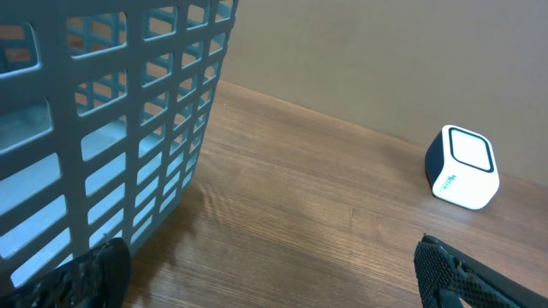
Quick sanity check: the spot at pixel (44, 94) more than 1 inch out from the camera? Answer: yes
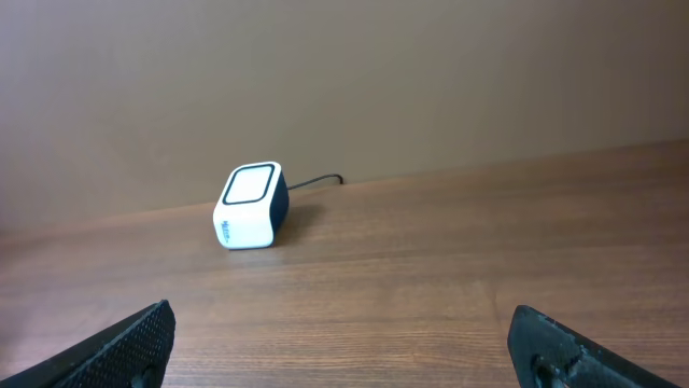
Quick sanity check: the spot at pixel (479, 108) more than 35 inches out from the camera? Answer: no
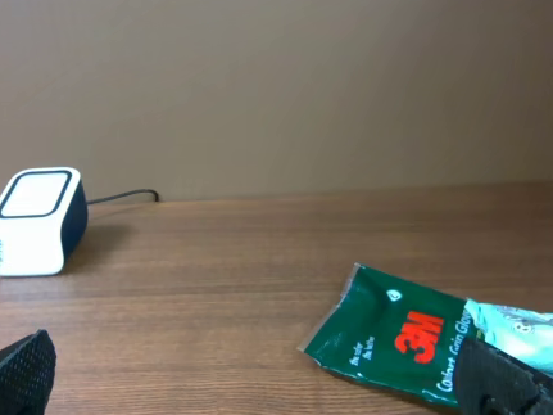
Quick sanity check: the spot at pixel (449, 202) more than 40 inches out from the camera? Answer: no
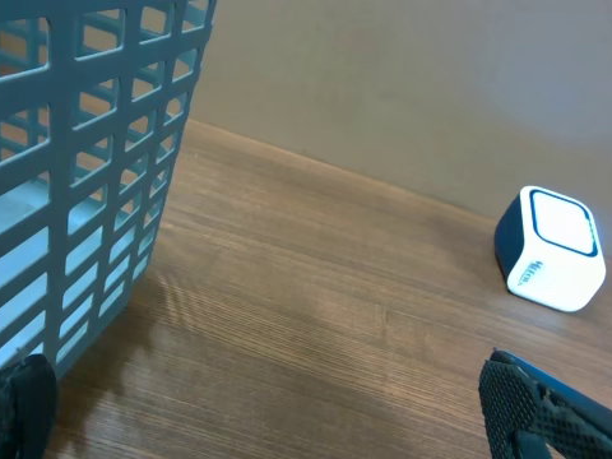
Quick sanity check: the spot at pixel (293, 367) more than 16 inches out from the camera? Answer: no
